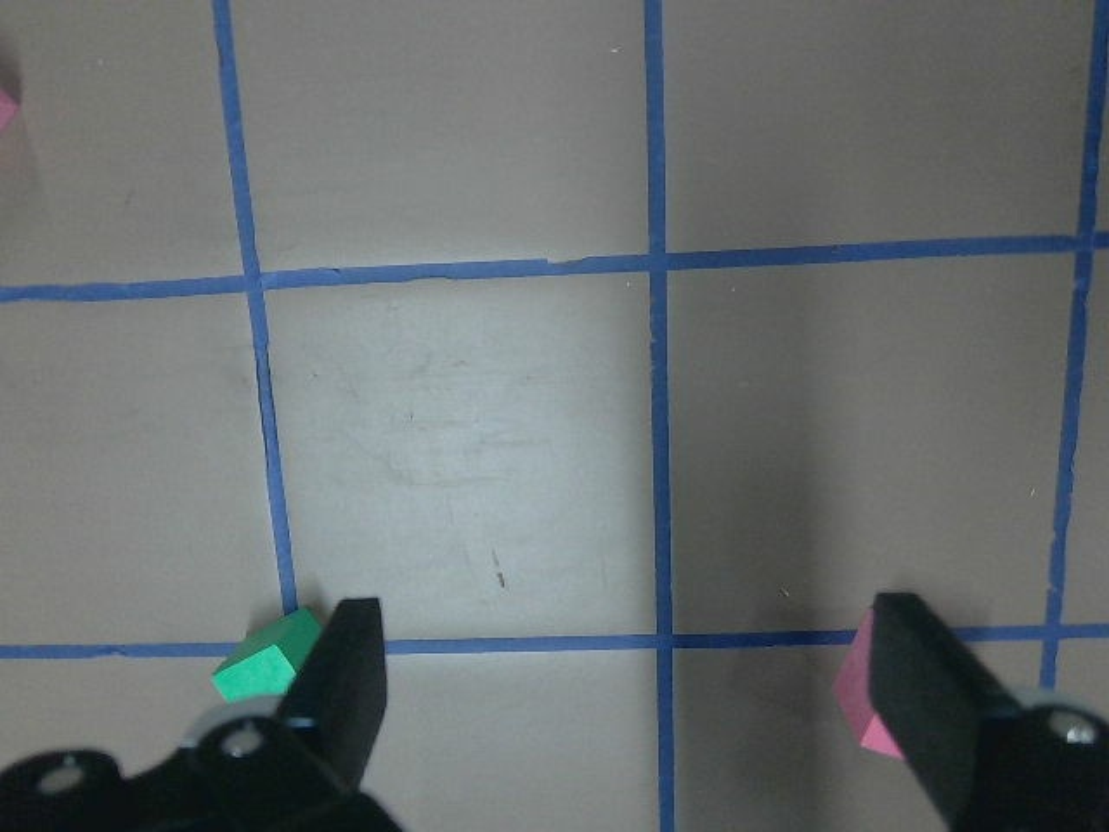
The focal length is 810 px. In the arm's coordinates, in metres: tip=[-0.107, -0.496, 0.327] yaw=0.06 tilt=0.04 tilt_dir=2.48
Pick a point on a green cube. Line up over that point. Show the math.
Green cube: at (264, 666)
Spot straight below the gripper: (616, 377)
Error right in the image ≈ -0.214 m
Error up in the image ≈ -0.168 m
Image right, in the arm's axes = (cos(yaw), sin(yaw)) = (cos(0.06), sin(0.06)) = (0.998, 0.060)
Image up, in the arm's axes = (-sin(yaw), cos(yaw)) = (-0.060, 0.998)
Move = error right · image right + error up · image up = -0.214 · (0.998, 0.060) + (-0.168) · (-0.060, 0.998) = (-0.203, -0.181) m
Goal = tip + move = (-0.107, -0.496) + (-0.203, -0.181) = (-0.310, -0.677) m
Length of the move = √((-0.203)² + (-0.181)²) = 0.272 m
Already lined up (within 0.02 m)? 0.272 ≥ 0.02, so no
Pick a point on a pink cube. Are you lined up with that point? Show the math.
Pink cube: at (853, 683)
Spot straight below the gripper: (616, 377)
Error right in the image ≈ 0.143 m
Error up in the image ≈ -0.188 m
Image right, in the arm's axes = (cos(yaw), sin(yaw)) = (cos(0.06), sin(0.06)) = (0.998, 0.060)
Image up, in the arm's axes = (-sin(yaw), cos(yaw)) = (-0.060, 0.998)
Move = error right · image right + error up · image up = 0.143 · (0.998, 0.060) + (-0.188) · (-0.060, 0.998) = (0.154, -0.179) m
Goal = tip + move = (-0.107, -0.496) + (0.154, -0.179) = (0.047, -0.675) m
Length of the move = √(0.154² + (-0.179)²) = 0.236 m
Lined up (within 0.02 m)? 0.236 ≥ 0.02, so no
